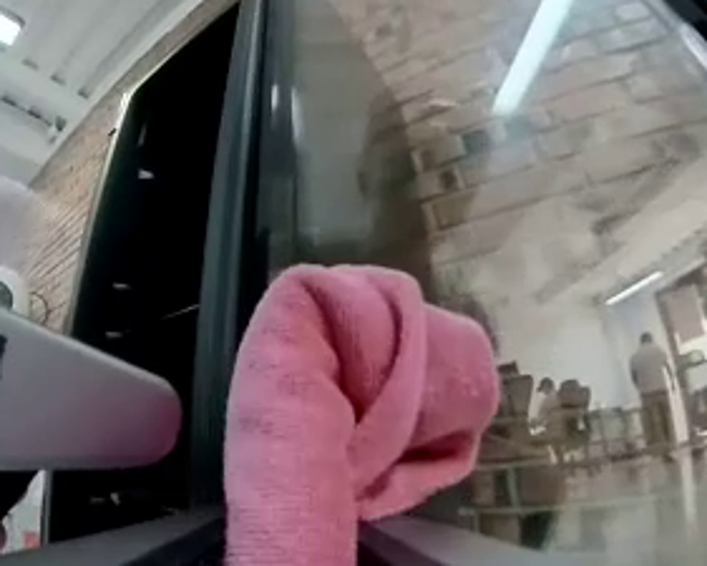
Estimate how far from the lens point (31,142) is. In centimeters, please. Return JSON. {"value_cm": 230.5}
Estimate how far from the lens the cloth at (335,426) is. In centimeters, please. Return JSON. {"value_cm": 8.7}
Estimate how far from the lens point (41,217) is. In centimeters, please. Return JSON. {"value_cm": 189.6}
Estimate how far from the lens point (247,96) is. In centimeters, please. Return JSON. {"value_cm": 21.0}
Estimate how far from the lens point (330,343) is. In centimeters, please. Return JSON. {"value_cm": 9.8}
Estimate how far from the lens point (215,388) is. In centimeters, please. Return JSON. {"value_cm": 14.1}
